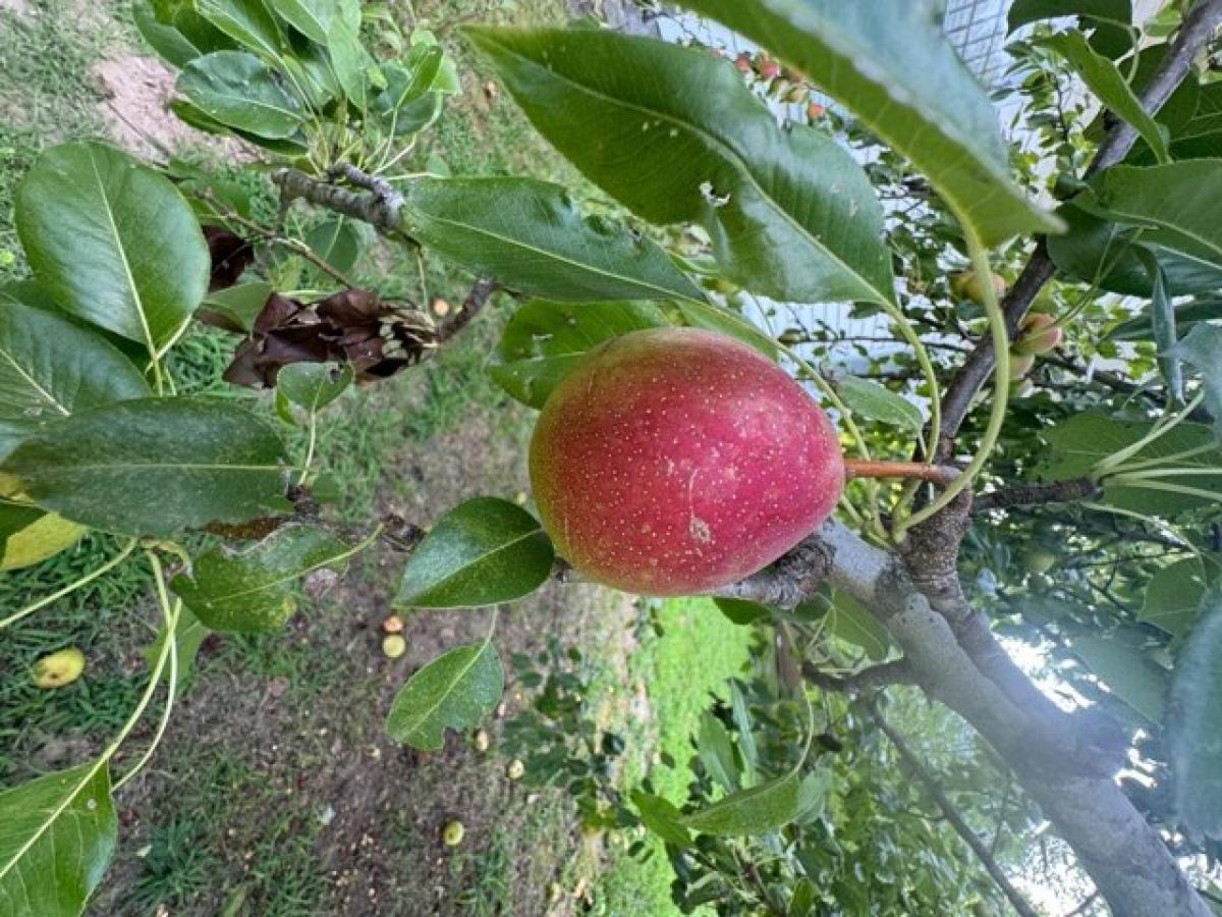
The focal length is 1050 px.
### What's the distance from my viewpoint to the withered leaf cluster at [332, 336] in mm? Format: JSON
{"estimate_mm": 362}

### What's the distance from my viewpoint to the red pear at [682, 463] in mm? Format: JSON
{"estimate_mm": 239}

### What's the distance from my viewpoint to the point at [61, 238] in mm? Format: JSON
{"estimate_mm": 279}

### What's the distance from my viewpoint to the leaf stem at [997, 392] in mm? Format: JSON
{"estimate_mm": 232}

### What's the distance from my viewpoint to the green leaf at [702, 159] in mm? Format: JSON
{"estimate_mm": 208}

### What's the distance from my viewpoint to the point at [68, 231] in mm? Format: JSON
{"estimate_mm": 280}

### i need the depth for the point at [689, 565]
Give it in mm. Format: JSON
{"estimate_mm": 247}

